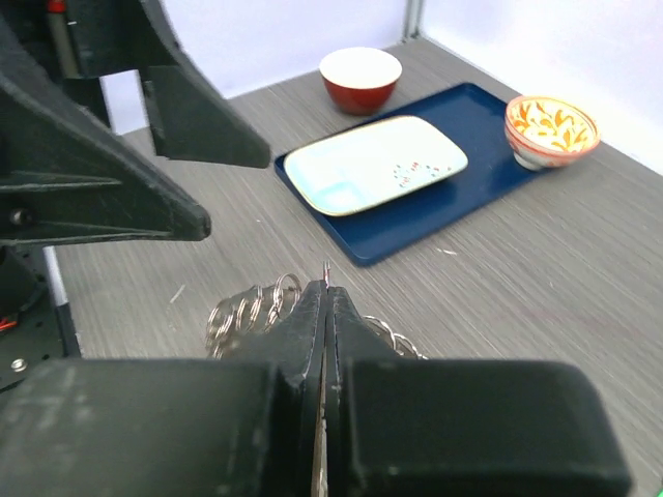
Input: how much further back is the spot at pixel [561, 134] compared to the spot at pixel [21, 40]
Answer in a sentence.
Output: The depth of the spot at pixel [561, 134] exceeds that of the spot at pixel [21, 40] by 36.0 centimeters.
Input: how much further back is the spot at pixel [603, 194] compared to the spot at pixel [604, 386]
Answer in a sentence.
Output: The depth of the spot at pixel [603, 194] exceeds that of the spot at pixel [604, 386] by 15.0 centimeters.
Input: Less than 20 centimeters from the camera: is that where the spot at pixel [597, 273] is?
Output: no
